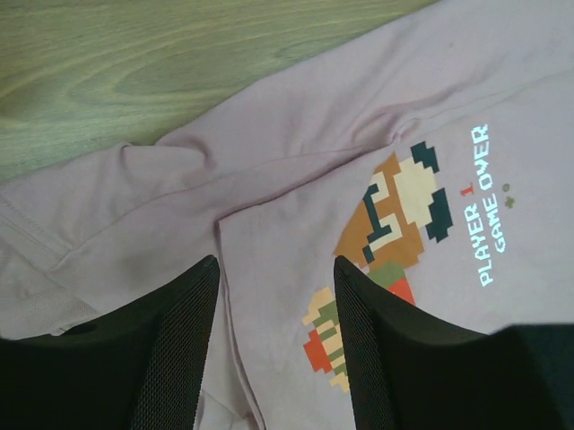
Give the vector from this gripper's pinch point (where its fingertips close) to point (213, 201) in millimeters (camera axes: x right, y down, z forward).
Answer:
(-40, -30, 66)

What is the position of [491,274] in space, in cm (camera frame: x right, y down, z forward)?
(18.0, 4.9, 31.1)

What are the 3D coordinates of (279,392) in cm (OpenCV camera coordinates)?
(-0.7, 12.8, 25.8)

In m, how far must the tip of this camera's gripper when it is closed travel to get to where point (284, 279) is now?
0.097

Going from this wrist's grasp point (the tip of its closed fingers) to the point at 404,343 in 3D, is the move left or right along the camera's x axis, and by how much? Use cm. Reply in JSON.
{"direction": "right", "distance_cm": 2.6}

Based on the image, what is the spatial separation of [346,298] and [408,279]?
178mm

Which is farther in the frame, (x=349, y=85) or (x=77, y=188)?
(x=349, y=85)

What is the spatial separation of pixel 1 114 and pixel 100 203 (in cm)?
6.5

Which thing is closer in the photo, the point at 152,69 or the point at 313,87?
the point at 152,69

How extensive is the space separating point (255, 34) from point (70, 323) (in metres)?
0.200

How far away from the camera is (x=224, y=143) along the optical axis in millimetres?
210

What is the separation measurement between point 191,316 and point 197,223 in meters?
0.115

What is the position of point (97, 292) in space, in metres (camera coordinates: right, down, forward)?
(-0.109, 0.041, 0.197)

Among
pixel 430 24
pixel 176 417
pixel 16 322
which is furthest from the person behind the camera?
pixel 430 24

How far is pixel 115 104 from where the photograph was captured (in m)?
0.193

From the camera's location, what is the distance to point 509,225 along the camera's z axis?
307mm

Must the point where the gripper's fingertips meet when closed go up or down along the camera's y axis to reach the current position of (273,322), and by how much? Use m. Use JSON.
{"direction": "down", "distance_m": 0.054}

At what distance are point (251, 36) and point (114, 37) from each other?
76 millimetres

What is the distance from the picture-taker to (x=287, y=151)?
0.734 feet

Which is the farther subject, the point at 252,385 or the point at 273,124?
the point at 252,385

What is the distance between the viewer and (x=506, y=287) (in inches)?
12.62

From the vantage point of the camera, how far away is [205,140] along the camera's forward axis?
20.6 centimetres

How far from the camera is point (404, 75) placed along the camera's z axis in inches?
9.48

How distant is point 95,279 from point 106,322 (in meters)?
0.133

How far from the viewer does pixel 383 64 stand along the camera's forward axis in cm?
23.3

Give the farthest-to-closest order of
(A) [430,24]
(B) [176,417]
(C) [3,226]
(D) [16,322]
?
(A) [430,24] > (D) [16,322] > (C) [3,226] > (B) [176,417]

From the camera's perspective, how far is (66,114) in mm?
186
